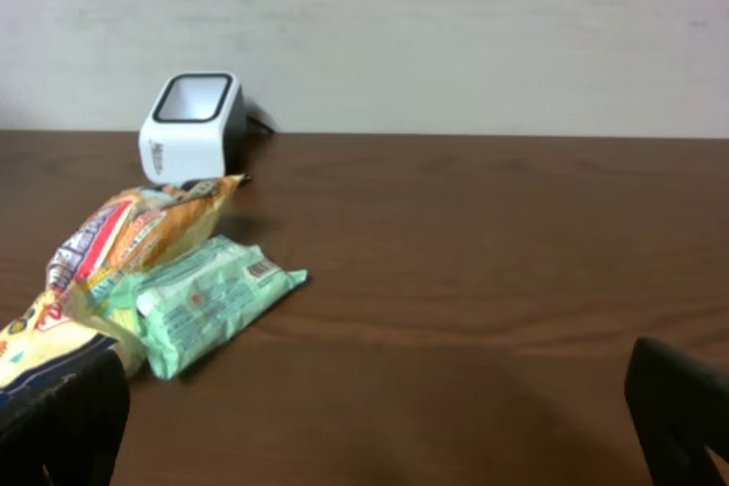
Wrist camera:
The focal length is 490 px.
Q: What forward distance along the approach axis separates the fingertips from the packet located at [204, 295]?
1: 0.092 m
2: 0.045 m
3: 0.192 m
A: 3
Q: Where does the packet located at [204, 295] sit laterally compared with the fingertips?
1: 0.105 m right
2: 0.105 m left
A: 2
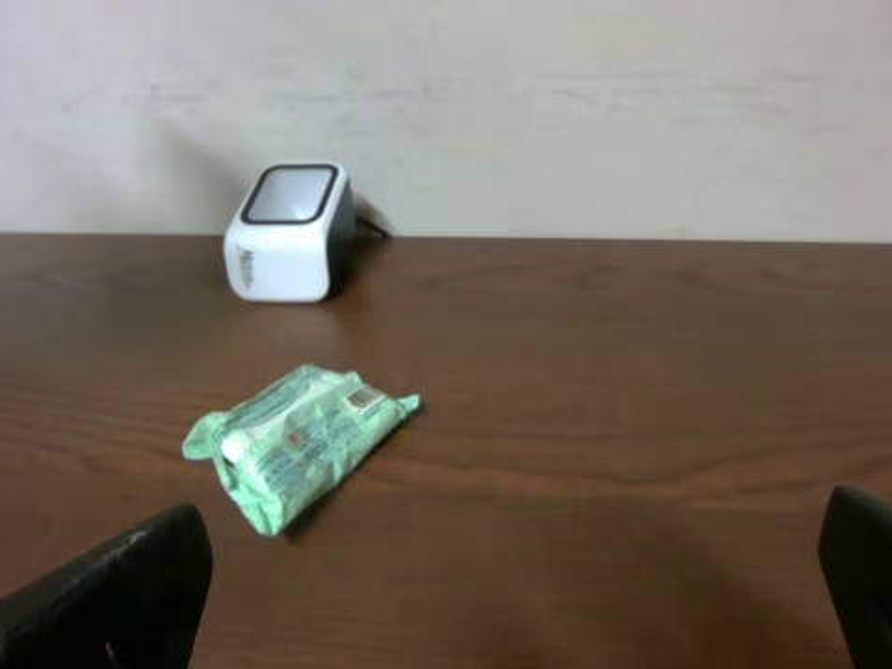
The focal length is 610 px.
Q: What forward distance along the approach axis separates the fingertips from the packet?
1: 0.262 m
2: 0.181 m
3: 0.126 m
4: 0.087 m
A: 2
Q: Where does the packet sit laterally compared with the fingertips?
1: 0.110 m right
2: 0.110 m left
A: 2
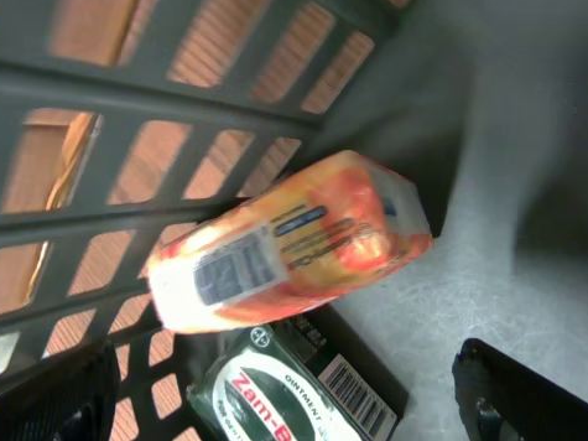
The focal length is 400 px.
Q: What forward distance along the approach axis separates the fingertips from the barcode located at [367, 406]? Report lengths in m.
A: 0.025 m
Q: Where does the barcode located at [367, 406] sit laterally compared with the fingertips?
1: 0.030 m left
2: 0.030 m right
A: 2
